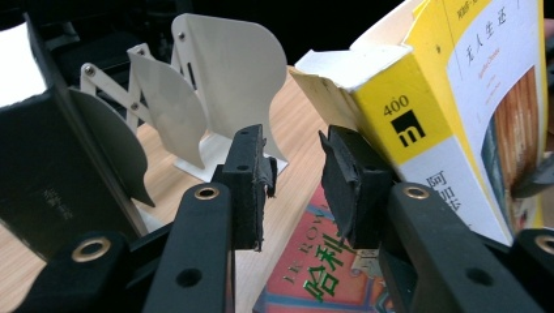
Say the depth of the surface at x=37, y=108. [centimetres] 10.6 cm
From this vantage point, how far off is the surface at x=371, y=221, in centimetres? 8.8 cm
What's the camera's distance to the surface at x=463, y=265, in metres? 0.054 m
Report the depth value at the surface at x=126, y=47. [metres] 1.390 m
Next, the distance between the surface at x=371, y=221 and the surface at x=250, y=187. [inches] 1.6 in
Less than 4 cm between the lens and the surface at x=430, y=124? No
